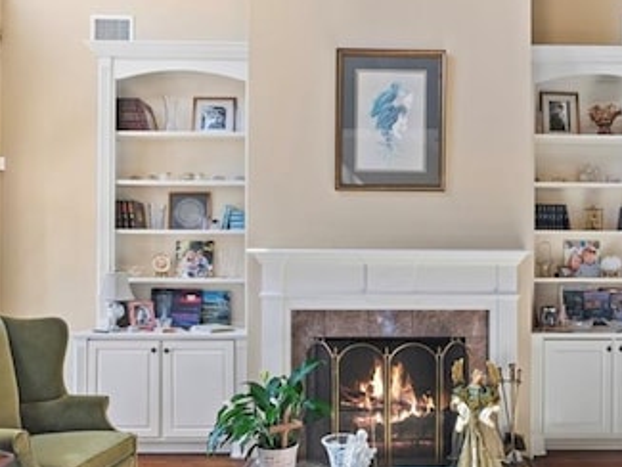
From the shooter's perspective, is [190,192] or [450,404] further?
[190,192]

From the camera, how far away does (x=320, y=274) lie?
174 inches

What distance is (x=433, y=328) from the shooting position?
4.36 metres

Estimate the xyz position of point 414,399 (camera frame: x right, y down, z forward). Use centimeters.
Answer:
(70, 113, 441)

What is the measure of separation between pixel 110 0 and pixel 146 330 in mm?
2520

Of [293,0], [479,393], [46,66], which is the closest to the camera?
[479,393]

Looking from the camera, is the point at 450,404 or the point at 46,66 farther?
the point at 46,66

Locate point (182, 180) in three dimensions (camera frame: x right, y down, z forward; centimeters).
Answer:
(-90, -37, 513)

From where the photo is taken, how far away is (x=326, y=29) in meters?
4.65

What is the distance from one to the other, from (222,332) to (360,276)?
1.14m

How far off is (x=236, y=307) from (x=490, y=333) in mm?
1987

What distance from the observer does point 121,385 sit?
4.82 metres

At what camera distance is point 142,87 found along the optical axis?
17.9 feet

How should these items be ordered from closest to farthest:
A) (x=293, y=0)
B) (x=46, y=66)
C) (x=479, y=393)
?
(x=479, y=393)
(x=293, y=0)
(x=46, y=66)

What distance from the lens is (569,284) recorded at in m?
4.92

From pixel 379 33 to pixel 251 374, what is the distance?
247 cm

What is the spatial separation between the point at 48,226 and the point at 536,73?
3.83 metres

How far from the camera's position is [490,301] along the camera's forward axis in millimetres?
4283

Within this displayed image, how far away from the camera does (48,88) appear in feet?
18.0

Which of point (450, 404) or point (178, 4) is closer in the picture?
point (450, 404)

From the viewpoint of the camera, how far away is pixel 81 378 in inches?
192

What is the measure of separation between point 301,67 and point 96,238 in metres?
2.03

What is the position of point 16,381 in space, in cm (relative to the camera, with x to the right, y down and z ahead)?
(-141, 74, 352)
